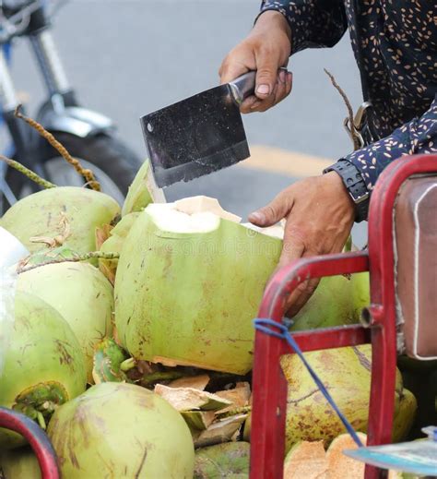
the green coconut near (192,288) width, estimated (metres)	0.18
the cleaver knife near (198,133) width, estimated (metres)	0.10
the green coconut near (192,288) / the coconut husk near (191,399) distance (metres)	0.13
